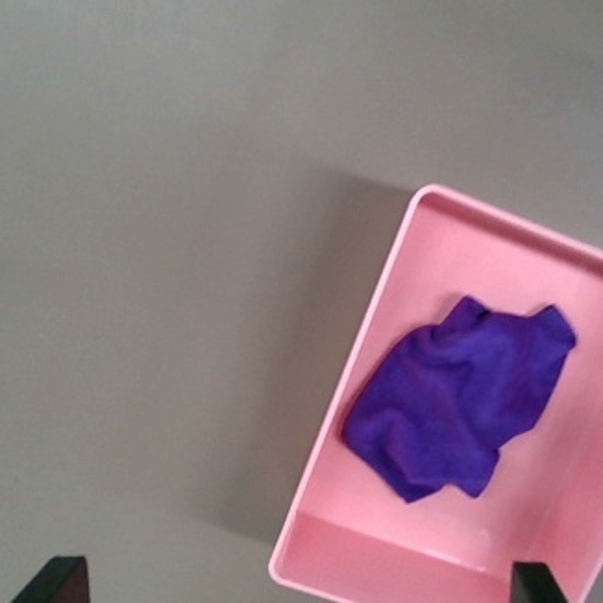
<question>Tell me the distance from the viewpoint to the cloth.</question>
<answer>577 mm</answer>
<question>What is the distance between the camera and the pink bin?</question>
<answer>585 mm</answer>
<question>Before I pick it up, is the cloth wider than 70 mm? Reply YES or NO.</question>
<answer>YES</answer>
<question>Looking at this picture, how long is the cloth?</question>
<answer>182 mm</answer>
<question>Compute the norm of the vector from the cloth at (461,396) to the pink bin at (387,583).</question>
<answer>165 mm</answer>
